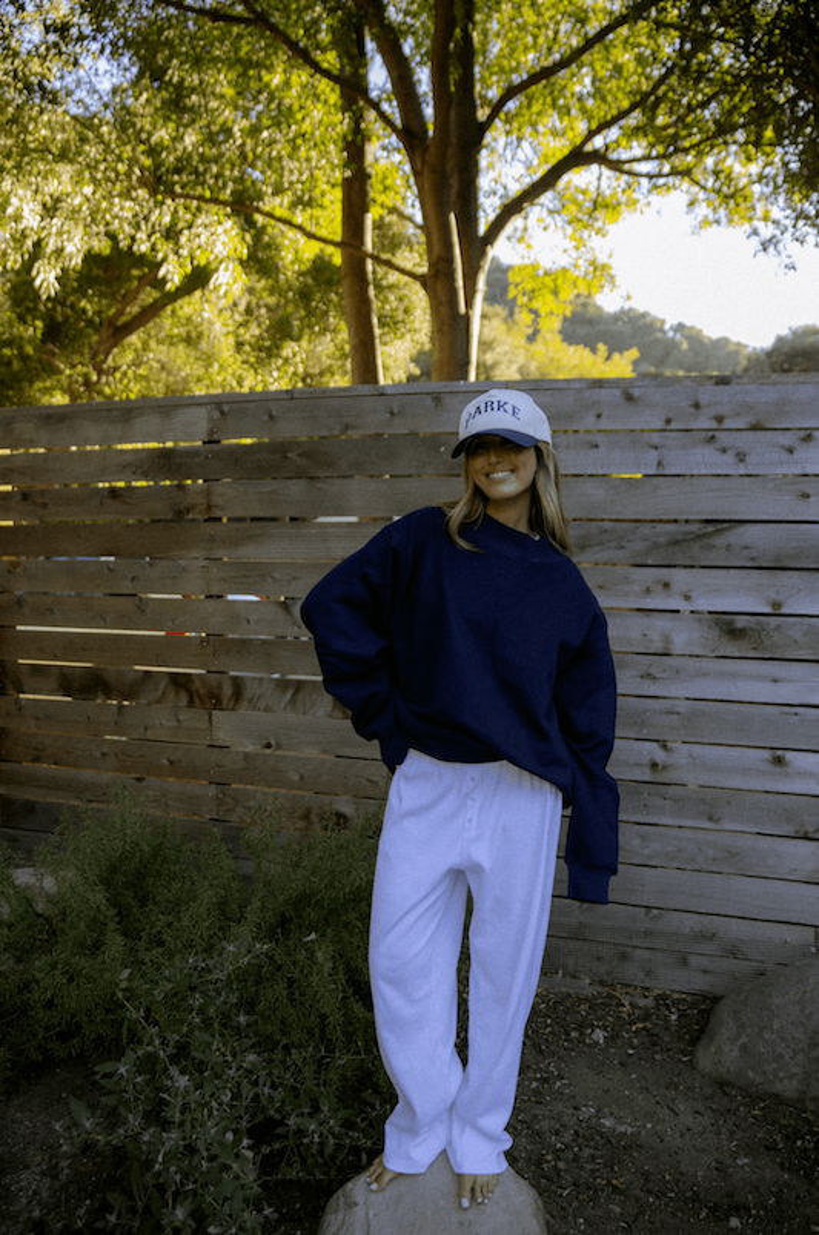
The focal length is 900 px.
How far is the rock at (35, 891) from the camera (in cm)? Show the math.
Edge pixels: (0, 901), (50, 901)
Physical size ≈ 18.5 cm
Apparent size = 50 - 0 = 50 px
Depth = focal length · physical size / apparent size = 900 · 18.5 / 50 = 333.0 cm
